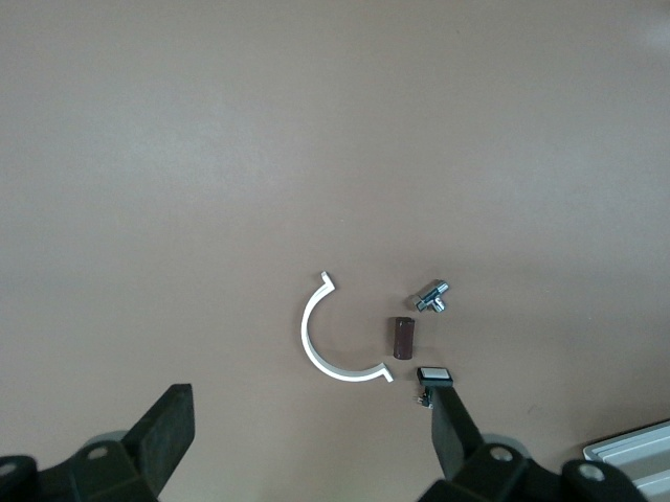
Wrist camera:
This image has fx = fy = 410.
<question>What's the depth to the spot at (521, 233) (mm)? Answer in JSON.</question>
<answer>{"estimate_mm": 624}</answer>
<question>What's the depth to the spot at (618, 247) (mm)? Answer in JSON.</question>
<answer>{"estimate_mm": 631}</answer>
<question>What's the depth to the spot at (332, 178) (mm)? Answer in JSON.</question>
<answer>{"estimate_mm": 606}</answer>
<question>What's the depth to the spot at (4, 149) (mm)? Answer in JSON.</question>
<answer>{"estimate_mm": 588}</answer>
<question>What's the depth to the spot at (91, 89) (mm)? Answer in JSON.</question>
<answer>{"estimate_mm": 580}</answer>
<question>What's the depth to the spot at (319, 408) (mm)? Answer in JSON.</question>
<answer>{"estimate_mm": 655}</answer>
